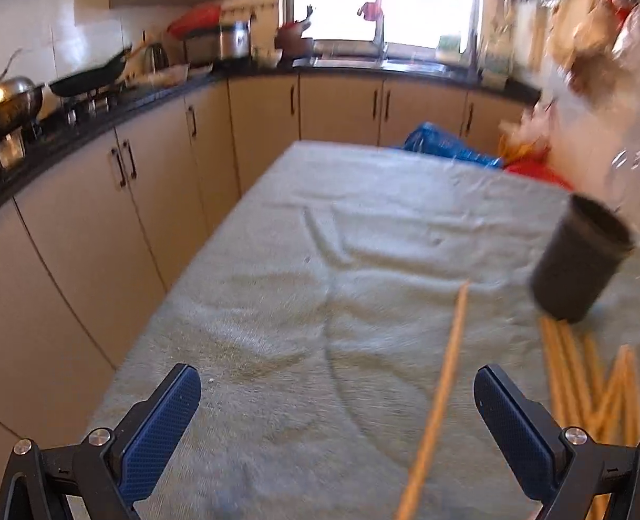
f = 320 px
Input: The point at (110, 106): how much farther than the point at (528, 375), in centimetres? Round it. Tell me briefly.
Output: Around 66 centimeters deeper.
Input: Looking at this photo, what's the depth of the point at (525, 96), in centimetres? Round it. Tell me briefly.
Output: It's about 108 centimeters away.
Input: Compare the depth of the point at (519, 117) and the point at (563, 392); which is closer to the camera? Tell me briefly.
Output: The point at (563, 392) is nearer.
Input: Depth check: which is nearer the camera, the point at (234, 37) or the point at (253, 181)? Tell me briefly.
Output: The point at (234, 37) is nearer the lens.
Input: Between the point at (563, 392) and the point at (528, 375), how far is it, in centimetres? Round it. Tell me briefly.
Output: That's roughly 4 centimeters.
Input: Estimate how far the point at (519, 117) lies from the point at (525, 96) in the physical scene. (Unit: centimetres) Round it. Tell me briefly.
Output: About 11 centimeters.
